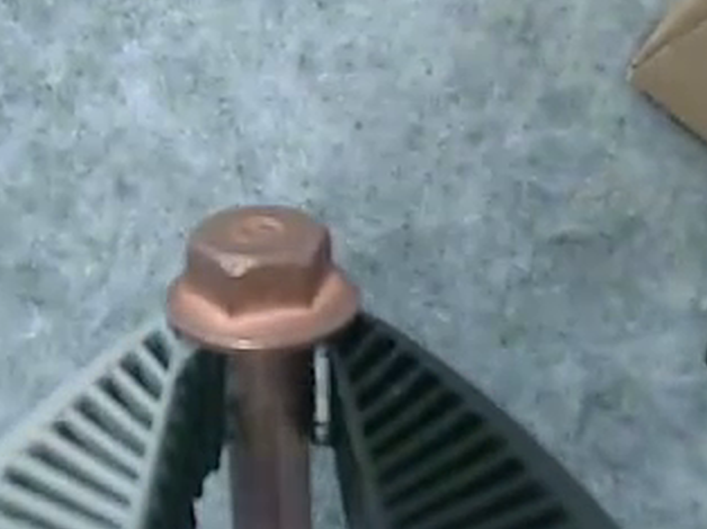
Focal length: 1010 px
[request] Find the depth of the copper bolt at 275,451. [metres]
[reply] about 0.118m
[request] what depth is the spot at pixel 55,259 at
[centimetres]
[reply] about 16.1cm
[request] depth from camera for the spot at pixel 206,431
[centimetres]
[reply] about 11.3cm
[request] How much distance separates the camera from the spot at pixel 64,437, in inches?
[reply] about 3.9in
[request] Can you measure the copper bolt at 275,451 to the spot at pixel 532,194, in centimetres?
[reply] about 8.3cm
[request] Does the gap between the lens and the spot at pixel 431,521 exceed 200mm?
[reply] nope
